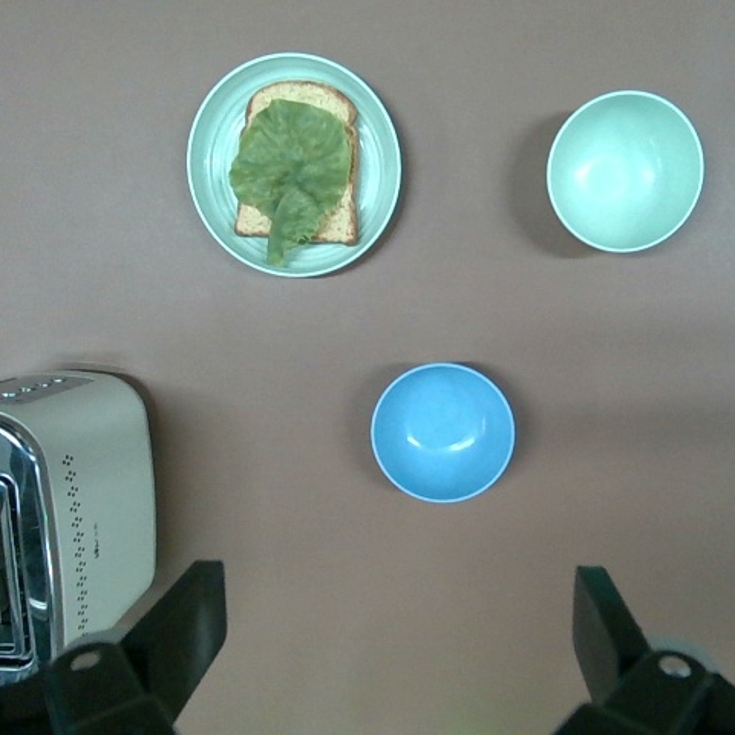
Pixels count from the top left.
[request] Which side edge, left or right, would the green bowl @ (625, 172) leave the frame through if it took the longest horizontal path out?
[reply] Left.
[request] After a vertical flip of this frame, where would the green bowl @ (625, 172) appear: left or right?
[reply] Right.
